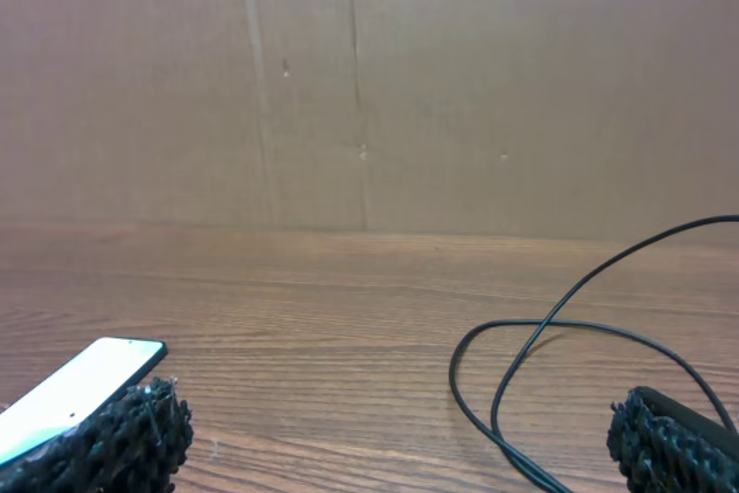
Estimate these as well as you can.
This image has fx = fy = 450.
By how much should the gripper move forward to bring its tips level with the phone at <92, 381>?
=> 21.0cm
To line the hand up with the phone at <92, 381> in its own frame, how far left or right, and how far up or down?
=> 26.3cm left, then 18.3cm down
